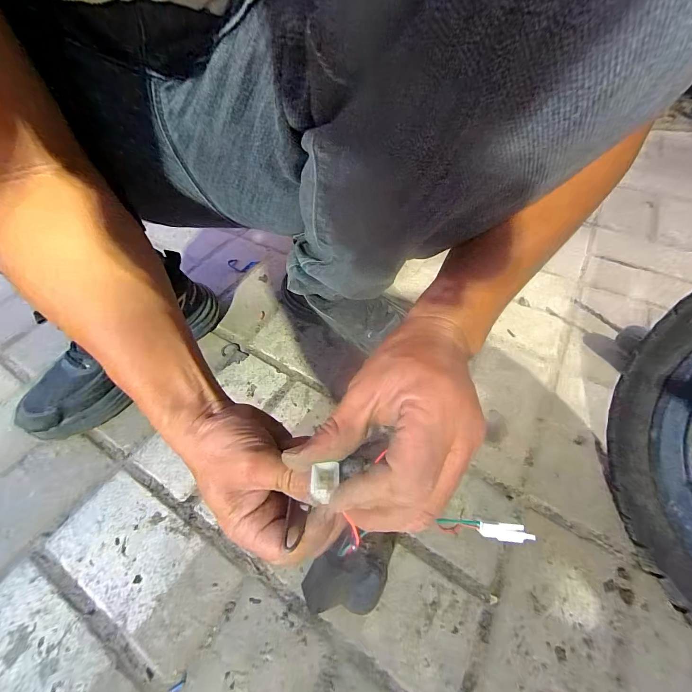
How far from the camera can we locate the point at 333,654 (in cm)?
27.2

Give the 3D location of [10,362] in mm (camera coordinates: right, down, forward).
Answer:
(-485, 24, 462)

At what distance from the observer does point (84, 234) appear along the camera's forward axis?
8.61 inches

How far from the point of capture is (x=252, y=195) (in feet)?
0.96

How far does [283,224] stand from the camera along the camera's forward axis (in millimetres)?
327

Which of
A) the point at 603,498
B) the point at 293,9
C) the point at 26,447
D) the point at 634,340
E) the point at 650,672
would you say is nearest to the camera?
the point at 293,9

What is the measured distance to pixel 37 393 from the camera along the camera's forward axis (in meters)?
0.37

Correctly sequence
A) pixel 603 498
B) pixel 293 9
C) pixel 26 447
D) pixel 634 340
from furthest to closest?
pixel 634 340, pixel 26 447, pixel 603 498, pixel 293 9

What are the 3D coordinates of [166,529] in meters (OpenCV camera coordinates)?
(-0.185, 0.189, 0.329)

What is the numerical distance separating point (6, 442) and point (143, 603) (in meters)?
0.27

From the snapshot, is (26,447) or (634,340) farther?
(634,340)

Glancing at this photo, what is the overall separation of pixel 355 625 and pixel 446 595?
87 millimetres

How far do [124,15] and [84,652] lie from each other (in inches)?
18.98

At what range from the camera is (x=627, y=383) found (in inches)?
12.83

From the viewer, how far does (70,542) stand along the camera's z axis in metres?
0.32

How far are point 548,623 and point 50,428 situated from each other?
536 millimetres

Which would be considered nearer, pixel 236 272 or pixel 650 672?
pixel 650 672

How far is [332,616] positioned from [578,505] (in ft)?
0.89

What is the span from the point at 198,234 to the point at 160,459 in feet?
1.49

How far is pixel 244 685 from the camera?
0.847 feet

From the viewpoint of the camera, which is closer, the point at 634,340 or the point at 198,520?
the point at 198,520

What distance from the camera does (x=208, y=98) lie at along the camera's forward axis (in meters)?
0.21

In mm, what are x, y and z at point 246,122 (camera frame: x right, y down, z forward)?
(-63, -142, 204)
